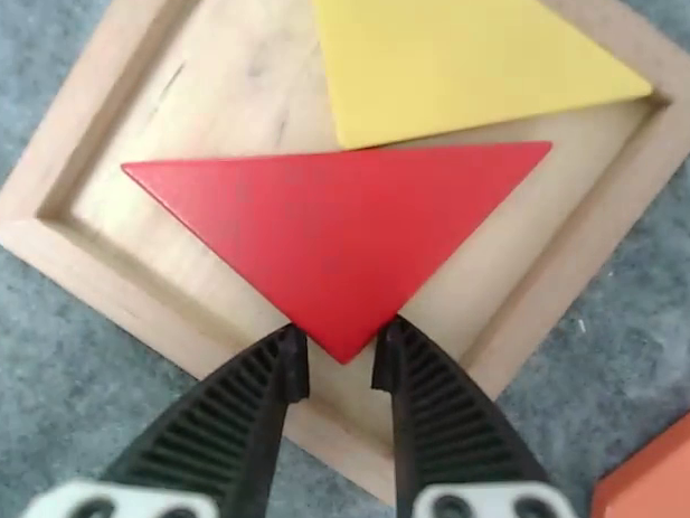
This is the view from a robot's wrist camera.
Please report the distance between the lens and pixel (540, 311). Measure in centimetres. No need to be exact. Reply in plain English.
12 centimetres or so.
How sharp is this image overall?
It is slightly soft and blurry, though the main shapes are still clear.
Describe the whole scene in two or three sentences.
A light wooden tray sits on a mottled grey surface, holding a red triangle and a yellow piece that is partly out of frame. Two black ridged gripper fingers reach in from the bottom, on either side of the red triangle's lower corner. Part of an orange-red object shows at the bottom right.
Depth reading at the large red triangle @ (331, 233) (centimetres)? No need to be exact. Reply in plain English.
The large red triangle @ (331, 233) sits about 11 centimetres away.
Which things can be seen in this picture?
A wooden tray, a red triangle, a yellow piece, two black gripper fingers, part of an orange-red object and a grey surface are in view.
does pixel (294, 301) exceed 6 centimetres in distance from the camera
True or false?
True.
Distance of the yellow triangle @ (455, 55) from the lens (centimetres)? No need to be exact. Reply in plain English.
Maybe 11 centimetres.
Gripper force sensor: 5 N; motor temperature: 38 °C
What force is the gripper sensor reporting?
5 N
